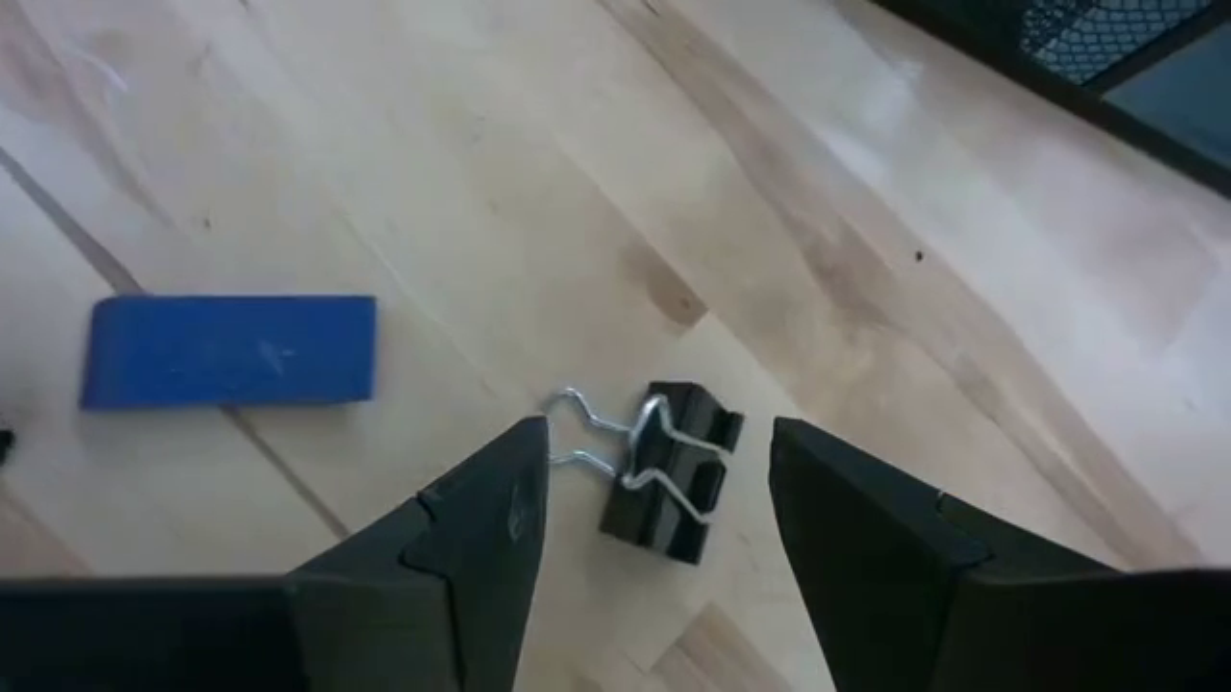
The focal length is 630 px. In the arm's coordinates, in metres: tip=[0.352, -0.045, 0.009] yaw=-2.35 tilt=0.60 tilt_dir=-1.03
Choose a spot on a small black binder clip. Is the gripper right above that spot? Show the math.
Small black binder clip: pixel (664, 489)
Going straight down, the gripper lands at: (652, 455)
Gap right in the picture ≈ 0.002 m
Gap up in the picture ≈ -0.006 m
Picture right, in the arm's axes = (cos(yaw), sin(yaw)) = (cos(-2.35), sin(-2.35)) = (-0.703, -0.711)
Picture up, in the arm's axes = (-sin(yaw), cos(yaw)) = (0.711, -0.703)
Move = gap right · picture right + gap up · picture up = 0.002 · (-0.703, -0.711) + (-0.006) · (0.711, -0.703) = (-0.006, 0.003) m
New position = tip + move = (0.352, -0.045) + (-0.006, 0.003) = (0.346, -0.042) m
Distance to move = √((-0.006)² + 0.003²) = 0.007 m
Lined up (within 0.02 m)? 0.007 < 0.02, so yes
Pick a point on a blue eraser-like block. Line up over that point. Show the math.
Blue eraser-like block: pixel (233, 350)
Going straight down, the gripper lands at: (652, 455)
Gap right in the picture ≈ -0.079 m
Gap up in the picture ≈ 0.017 m
Picture right, in the arm's axes = (cos(yaw), sin(yaw)) = (cos(-2.35), sin(-2.35)) = (-0.703, -0.711)
Picture up, in the arm's axes = (-sin(yaw), cos(yaw)) = (0.711, -0.703)
Move = gap right · picture right + gap up · picture up = -0.079 · (-0.703, -0.711) + 0.017 · (0.711, -0.703) = (0.068, 0.044) m
New position = tip + move = (0.352, -0.045) + (0.068, 0.044) = (0.420, -0.001) m
Distance to move = √(0.068² + 0.044²) = 0.081 m
Lined up already (within 0.02 m)? 0.081 ≥ 0.02, so no
